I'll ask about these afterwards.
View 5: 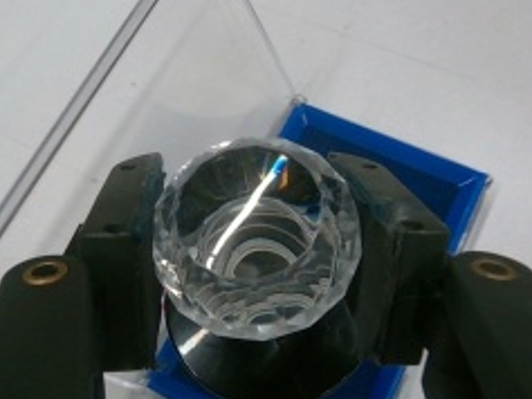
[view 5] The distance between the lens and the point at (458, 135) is 224 millimetres.
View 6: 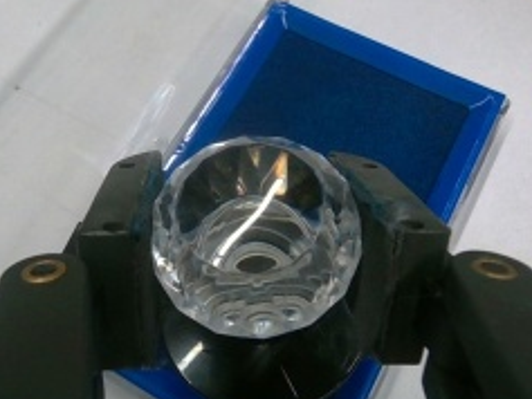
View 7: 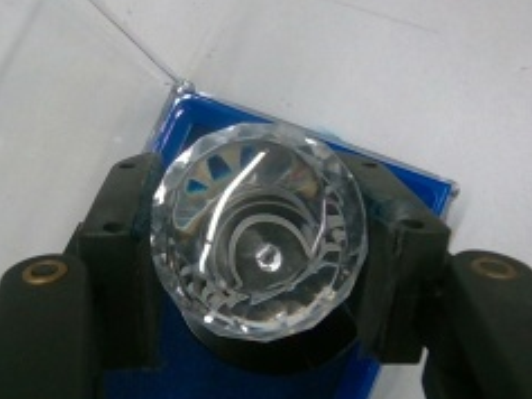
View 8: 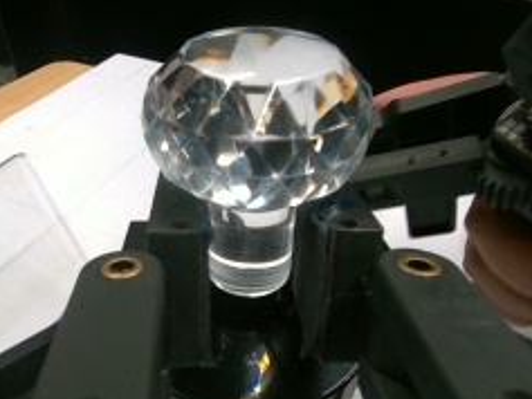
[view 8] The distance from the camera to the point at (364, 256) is 88 millimetres.
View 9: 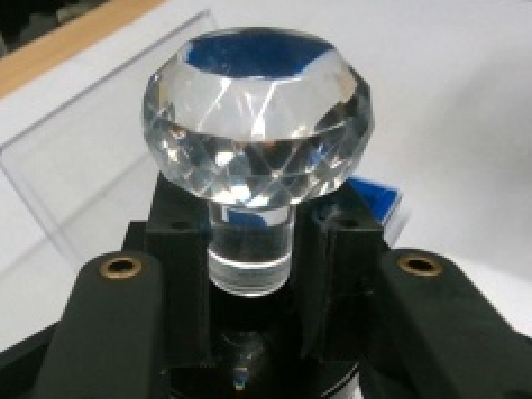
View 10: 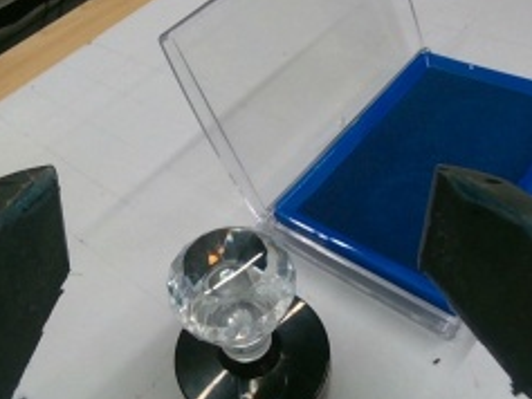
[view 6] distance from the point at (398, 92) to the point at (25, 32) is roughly 141 millimetres
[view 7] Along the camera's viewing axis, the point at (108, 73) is 169 millimetres out.
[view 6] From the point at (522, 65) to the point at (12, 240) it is 190 millimetres.
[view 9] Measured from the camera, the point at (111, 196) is 223 millimetres away.
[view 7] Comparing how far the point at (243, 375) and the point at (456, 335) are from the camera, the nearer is the point at (456, 335).
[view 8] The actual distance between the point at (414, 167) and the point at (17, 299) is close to 228 millimetres.
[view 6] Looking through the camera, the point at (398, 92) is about 164 millimetres away.
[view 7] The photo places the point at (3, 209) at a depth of 160 millimetres.
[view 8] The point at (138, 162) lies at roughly 402 millimetres from the camera.
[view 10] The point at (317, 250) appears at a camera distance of 199 millimetres.
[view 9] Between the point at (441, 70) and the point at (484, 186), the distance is 137 millimetres.
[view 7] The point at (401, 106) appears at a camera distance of 158 millimetres.
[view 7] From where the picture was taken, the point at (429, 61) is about 161 millimetres away.
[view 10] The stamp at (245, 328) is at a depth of 124 millimetres.
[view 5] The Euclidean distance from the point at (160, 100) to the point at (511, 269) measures 191 millimetres.
